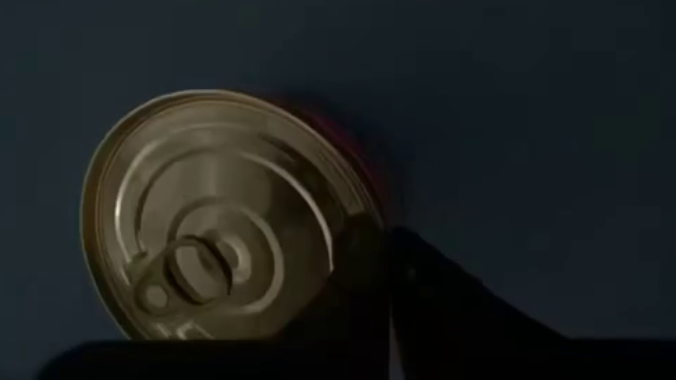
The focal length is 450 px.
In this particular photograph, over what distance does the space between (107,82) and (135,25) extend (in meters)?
0.024

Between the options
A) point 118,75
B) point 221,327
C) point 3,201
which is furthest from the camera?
point 3,201

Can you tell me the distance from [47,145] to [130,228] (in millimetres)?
70

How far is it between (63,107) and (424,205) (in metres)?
0.137

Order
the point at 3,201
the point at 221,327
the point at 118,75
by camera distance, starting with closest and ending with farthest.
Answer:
1. the point at 221,327
2. the point at 118,75
3. the point at 3,201

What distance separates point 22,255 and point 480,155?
0.193 meters

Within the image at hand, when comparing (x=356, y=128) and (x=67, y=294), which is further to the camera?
(x=67, y=294)

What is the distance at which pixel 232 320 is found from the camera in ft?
0.429

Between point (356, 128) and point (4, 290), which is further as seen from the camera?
point (4, 290)

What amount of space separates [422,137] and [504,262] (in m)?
0.049

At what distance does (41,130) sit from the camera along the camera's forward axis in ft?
0.571

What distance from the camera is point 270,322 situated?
0.129 m

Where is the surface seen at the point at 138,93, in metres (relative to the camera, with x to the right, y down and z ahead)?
(-0.070, -0.034, 0.159)

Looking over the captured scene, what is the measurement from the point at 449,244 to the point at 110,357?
125 millimetres

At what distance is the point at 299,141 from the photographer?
0.121 metres

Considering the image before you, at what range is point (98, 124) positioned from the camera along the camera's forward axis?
16.8 centimetres

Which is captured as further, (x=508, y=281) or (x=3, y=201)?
(x=3, y=201)

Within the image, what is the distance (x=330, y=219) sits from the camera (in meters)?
0.121

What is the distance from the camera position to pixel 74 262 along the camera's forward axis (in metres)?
0.192

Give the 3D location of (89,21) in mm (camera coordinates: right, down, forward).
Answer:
(-85, -58, 154)

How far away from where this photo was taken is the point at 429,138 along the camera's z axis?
0.140 meters

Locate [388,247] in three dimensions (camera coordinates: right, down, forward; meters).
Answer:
(0.010, 0.012, 0.093)

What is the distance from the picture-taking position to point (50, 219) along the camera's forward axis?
188 millimetres
